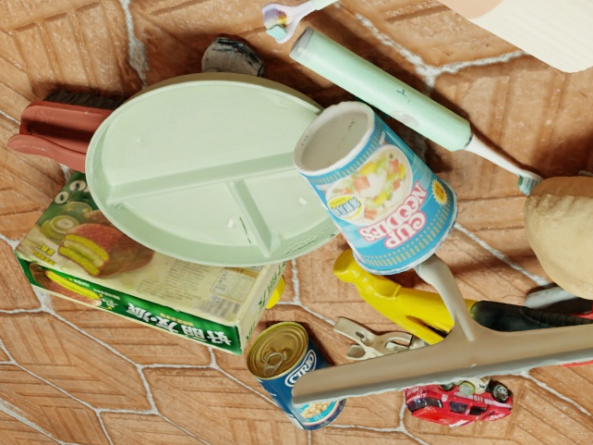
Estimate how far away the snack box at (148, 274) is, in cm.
83.6
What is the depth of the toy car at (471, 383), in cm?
85.1
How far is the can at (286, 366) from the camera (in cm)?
96.0
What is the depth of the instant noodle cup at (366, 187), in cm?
64.7
